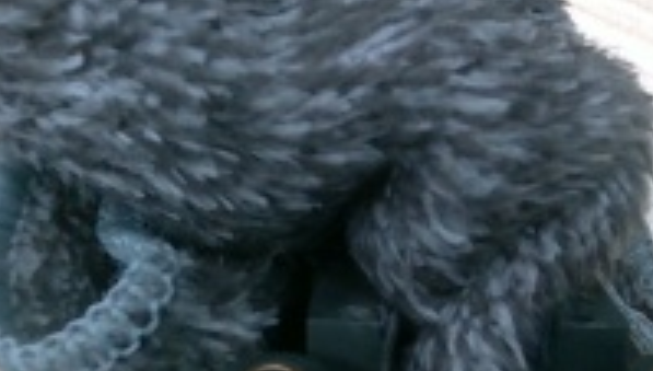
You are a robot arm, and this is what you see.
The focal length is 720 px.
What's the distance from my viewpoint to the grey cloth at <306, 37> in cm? ~7.5 centimetres
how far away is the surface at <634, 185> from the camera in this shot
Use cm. ~8.2 centimetres
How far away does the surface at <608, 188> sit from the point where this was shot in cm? ~8.0 centimetres
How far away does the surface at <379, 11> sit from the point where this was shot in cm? ~7.6 centimetres
